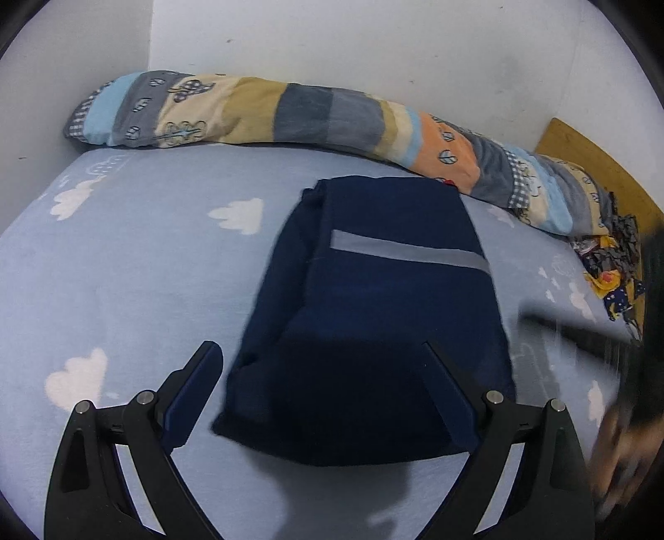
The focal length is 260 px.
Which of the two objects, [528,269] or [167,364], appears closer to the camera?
[167,364]

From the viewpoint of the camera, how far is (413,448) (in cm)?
12.7

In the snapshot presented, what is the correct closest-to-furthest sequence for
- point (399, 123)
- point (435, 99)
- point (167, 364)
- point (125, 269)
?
point (167, 364) < point (125, 269) < point (399, 123) < point (435, 99)

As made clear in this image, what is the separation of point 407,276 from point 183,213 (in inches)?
11.44

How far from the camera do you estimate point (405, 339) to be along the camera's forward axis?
17.3 centimetres

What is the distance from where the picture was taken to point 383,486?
0.14 m

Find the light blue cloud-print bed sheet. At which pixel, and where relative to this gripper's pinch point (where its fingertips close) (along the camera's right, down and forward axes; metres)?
(125, 266), offset (-0.225, -0.040, 0.102)

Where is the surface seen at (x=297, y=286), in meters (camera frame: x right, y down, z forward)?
(-0.018, 0.012, 0.203)

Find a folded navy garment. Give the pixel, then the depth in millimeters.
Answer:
(374, 315), 183 millimeters

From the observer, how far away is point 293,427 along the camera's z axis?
128 millimetres

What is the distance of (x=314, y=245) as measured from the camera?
23.1 centimetres

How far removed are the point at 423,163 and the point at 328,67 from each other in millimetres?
592

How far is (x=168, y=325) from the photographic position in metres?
0.20

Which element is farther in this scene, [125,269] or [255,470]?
[125,269]

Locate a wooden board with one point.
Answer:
(597, 166)

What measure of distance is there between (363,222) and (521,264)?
0.36m

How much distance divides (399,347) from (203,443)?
0.16 meters

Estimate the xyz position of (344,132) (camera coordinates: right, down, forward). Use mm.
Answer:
(46, -272, 450)

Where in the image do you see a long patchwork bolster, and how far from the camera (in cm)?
(291, 120), 43.4 cm

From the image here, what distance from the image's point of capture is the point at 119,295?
8.17 inches

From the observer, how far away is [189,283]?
9.36 inches
